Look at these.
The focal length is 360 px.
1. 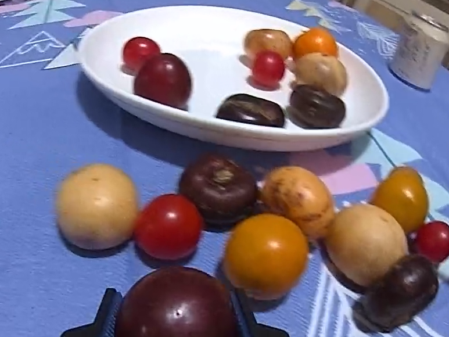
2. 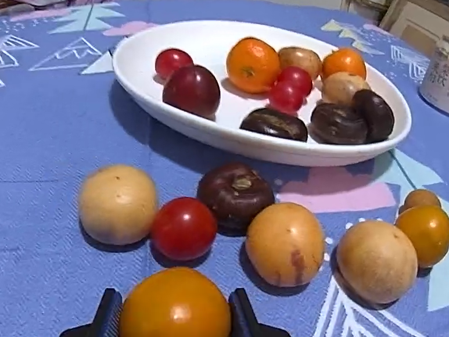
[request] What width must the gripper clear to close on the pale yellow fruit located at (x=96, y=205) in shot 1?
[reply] 3.9cm
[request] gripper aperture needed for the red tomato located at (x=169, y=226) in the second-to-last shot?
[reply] 2.9cm
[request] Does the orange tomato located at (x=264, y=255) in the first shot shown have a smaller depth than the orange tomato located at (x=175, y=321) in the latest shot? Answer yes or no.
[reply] No
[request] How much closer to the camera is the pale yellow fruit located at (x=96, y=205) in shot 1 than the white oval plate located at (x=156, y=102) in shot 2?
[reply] 5.1cm
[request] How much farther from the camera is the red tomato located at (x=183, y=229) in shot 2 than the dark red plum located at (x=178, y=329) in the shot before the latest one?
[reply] 6.9cm
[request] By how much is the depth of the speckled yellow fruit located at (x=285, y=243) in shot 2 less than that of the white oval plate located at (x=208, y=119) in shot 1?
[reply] 2.9cm
